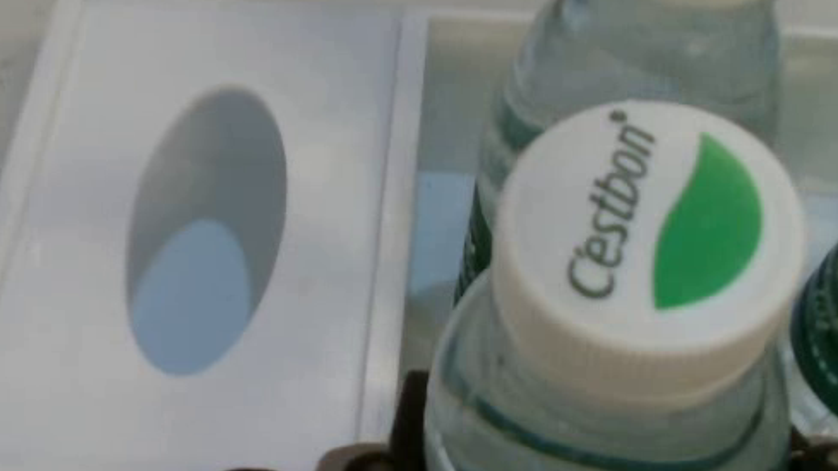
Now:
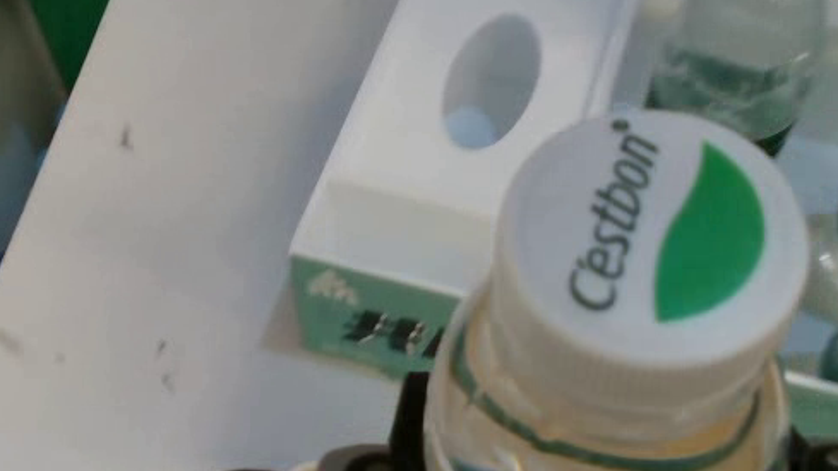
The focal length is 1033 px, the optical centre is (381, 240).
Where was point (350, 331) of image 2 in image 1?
out of view
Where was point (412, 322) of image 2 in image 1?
out of view
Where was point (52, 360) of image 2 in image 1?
out of view
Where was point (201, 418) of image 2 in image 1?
out of view
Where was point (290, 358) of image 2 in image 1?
out of view
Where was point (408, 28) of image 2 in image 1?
[51, 140]
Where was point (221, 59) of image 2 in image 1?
out of view
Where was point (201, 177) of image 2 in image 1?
out of view
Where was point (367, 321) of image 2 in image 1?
out of view
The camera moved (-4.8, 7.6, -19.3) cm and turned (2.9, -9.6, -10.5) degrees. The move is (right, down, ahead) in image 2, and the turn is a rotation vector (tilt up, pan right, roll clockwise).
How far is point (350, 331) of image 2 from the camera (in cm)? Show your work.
In image 1: out of view, so can't triangulate
Estimated depth ≈ 44.7 cm
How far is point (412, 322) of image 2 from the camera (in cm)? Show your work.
In image 1: out of view, so can't triangulate
Estimated depth ≈ 42.2 cm
